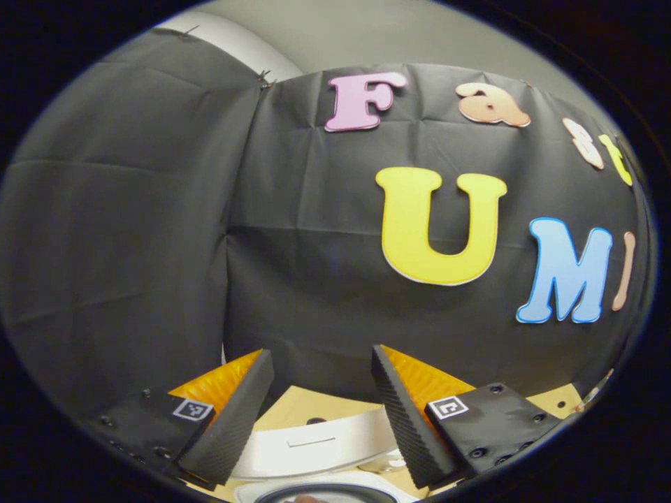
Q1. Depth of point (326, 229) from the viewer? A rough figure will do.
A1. I'd estimate 60cm.

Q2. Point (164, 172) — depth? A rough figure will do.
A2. Its depth is about 46cm.

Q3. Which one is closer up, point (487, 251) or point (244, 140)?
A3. Pretty sure it's point (487, 251).

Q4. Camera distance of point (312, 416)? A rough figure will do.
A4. Maybe 48cm.

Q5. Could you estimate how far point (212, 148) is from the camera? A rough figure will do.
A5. 60cm, roughly.

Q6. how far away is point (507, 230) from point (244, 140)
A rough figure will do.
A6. 94cm or so.

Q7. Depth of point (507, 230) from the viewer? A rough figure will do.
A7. About 44cm.

